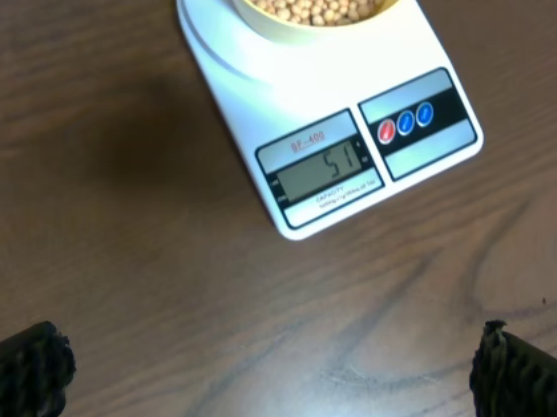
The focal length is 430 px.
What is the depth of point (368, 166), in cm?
27.3
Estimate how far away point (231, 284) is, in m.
0.271
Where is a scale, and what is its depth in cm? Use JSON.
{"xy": [348, 114], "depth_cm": 27.4}
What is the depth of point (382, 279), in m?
0.279
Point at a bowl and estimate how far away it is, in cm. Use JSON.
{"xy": [302, 33], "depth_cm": 22.8}
